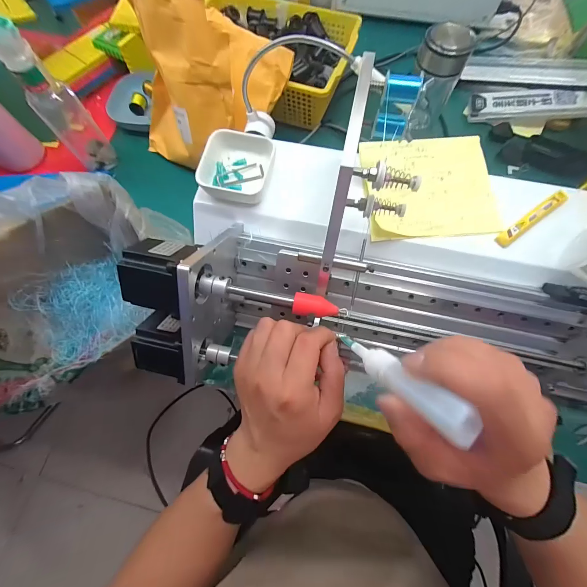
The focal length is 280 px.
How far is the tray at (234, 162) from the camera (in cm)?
33.9
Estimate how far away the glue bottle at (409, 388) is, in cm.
19.4
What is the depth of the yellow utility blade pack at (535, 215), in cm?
32.4
